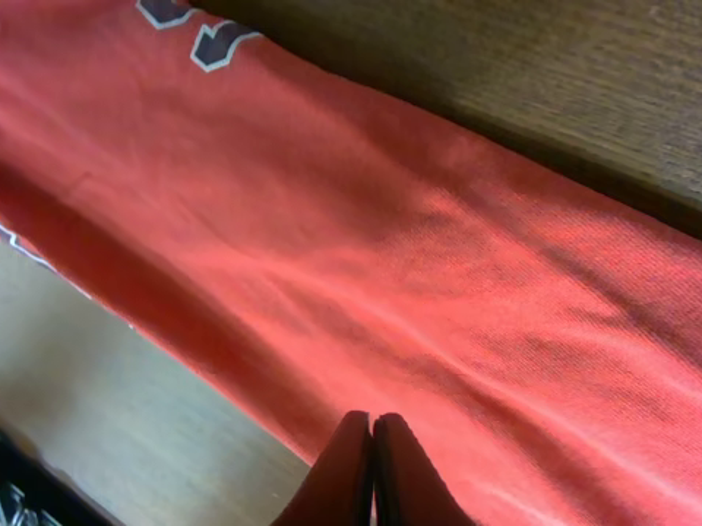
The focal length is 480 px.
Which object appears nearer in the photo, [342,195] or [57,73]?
[342,195]

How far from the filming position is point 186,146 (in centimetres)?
14.9

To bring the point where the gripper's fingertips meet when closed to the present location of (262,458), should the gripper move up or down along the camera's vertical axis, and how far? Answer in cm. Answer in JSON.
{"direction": "down", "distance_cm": 6.4}

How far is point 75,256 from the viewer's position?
7.86 inches

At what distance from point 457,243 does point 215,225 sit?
7.9cm

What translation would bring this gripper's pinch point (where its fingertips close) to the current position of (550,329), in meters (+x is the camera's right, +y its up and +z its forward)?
(0.047, 0.018, 0.023)

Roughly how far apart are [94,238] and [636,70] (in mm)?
198

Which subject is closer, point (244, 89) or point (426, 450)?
point (244, 89)

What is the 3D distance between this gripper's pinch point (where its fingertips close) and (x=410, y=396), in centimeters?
6.4

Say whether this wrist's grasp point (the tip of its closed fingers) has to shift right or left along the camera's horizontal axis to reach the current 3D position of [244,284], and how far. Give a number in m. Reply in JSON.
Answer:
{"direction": "left", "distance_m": 0.041}

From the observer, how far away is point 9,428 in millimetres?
422

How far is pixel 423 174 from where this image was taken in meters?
0.119

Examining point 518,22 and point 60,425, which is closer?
point 518,22

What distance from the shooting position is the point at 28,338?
1.067 feet

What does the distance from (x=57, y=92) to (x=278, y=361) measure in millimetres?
122

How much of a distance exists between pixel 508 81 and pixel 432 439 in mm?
114

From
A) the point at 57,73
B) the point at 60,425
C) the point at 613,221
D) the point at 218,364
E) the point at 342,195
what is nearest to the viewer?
the point at 613,221

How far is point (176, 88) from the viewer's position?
145 mm

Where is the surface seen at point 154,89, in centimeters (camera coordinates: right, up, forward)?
(-6.1, 5.4, 14.9)

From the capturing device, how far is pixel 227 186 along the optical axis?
0.146 meters

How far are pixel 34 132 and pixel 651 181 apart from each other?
0.682 feet

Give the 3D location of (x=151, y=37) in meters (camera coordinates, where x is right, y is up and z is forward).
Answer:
(-0.060, 0.068, 0.144)

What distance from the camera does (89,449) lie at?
0.350 meters

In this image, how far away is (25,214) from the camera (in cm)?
20.2

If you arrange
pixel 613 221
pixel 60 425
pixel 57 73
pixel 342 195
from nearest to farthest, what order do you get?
pixel 613 221 < pixel 342 195 < pixel 57 73 < pixel 60 425

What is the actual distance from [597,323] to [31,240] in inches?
8.39

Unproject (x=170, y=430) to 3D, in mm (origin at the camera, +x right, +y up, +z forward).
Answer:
(-104, -97, 279)
